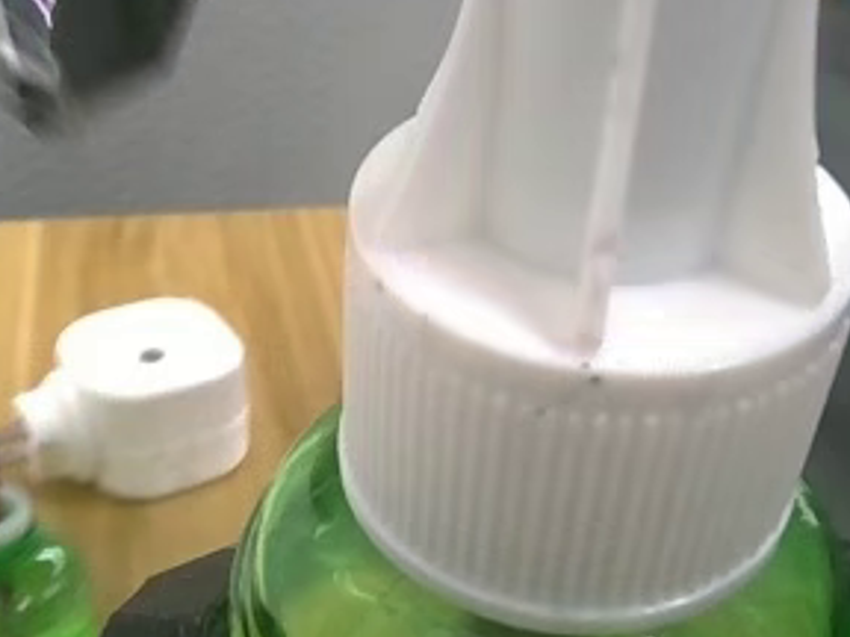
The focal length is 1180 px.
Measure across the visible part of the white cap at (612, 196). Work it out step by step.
Physical span ≈ 2.6 cm
Edge pixels: (356, 187), (848, 205)
Span in the image = √((848 − 356)² + (205 − 187)²) = 492 px
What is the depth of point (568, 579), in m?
0.060
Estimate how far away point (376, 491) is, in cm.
6.5
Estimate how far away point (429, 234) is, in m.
0.060
